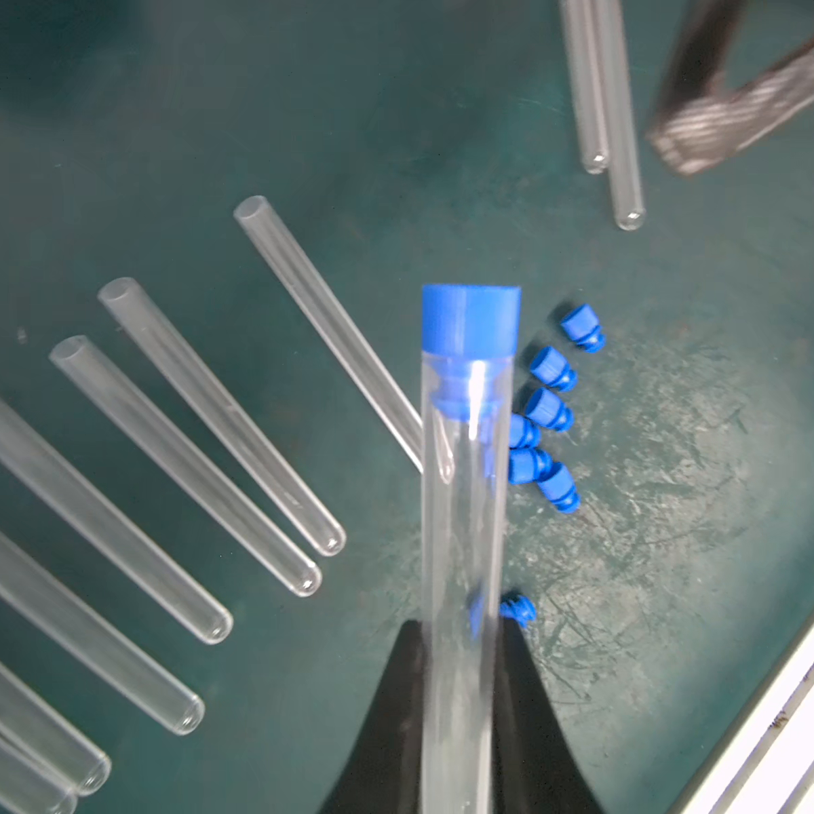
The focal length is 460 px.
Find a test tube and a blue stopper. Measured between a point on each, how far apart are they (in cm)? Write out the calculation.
Test tube: pixel (100, 380), depth ≈ 20.3 cm
Blue stopper: pixel (580, 323), depth ≈ 21.9 cm
Offset in the image plane ≈ 22.0 cm
Depth offset = 21.9 - 20.3 = 1.6 cm
Straight-line distance = √(offset in the image plane² + depth offset²) = √(22.0² + 1.6²) = 22.1 cm
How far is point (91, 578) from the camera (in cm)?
20.1
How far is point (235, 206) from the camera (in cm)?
21.2
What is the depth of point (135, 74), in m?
0.209
